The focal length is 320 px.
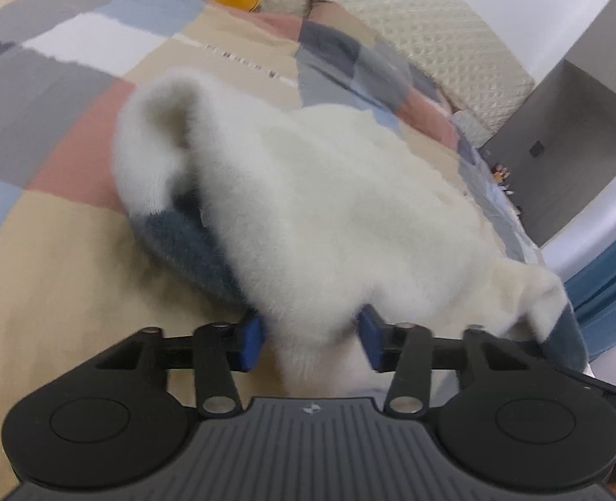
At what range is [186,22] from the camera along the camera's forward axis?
45.1 cm

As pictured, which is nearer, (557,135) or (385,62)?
(385,62)

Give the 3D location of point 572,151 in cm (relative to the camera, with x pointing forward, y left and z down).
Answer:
(116.4, -137.5, -49.9)

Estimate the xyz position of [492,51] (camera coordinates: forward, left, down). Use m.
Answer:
(0.944, -0.753, -0.801)

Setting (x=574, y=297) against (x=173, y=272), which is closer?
(x=173, y=272)

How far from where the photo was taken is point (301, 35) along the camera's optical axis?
0.649 metres

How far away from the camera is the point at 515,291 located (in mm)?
265

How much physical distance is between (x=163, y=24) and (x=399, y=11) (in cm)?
84.4

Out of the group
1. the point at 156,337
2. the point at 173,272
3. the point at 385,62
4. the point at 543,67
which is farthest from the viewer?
the point at 543,67

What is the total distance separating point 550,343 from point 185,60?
577 millimetres

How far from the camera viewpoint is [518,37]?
0.935 meters

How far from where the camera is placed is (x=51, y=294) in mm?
128

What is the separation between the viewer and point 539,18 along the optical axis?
0.844m

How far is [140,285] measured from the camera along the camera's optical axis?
165 millimetres

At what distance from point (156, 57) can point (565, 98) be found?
1749 millimetres

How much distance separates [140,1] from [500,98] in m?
1.377

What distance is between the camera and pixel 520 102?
1.117 metres
